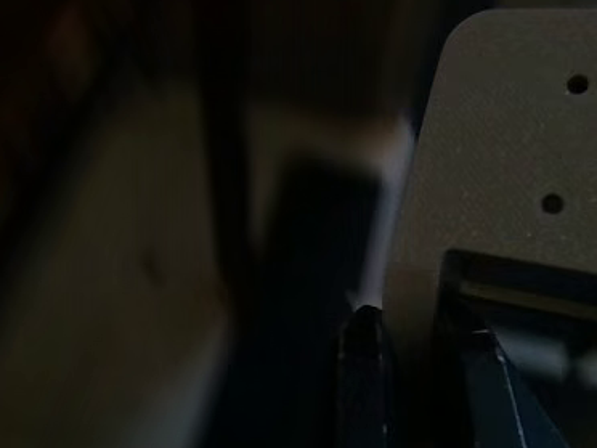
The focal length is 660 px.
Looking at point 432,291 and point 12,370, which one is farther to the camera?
point 12,370

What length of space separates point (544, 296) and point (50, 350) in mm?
921

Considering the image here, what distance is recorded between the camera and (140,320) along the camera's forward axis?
94.7 centimetres

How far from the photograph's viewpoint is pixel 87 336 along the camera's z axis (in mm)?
934

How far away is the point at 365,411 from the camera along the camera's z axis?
7.8cm

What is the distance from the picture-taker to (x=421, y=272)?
0.326ft

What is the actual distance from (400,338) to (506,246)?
21mm

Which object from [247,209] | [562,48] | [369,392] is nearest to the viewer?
[369,392]

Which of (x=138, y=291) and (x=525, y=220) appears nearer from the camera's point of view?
(x=525, y=220)

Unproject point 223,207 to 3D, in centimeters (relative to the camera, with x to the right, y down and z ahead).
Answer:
(-9.0, -2.0, 81.7)

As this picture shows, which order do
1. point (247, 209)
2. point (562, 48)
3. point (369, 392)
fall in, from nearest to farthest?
point (369, 392)
point (562, 48)
point (247, 209)

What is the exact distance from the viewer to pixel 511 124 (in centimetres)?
10.2

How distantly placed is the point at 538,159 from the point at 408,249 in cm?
2.4

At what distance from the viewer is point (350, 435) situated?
7.4cm

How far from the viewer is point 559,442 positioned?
0.076 metres

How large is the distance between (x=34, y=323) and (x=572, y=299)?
947 mm

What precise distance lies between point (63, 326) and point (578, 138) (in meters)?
0.935

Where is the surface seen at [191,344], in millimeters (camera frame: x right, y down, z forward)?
(-149, 170, 930)

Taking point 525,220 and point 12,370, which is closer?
point 525,220

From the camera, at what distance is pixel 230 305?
3.167ft

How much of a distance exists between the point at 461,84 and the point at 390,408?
0.056 m

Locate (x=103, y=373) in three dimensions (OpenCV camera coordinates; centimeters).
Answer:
(-26.6, 20.5, 90.7)

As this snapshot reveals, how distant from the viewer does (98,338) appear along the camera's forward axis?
0.932 meters
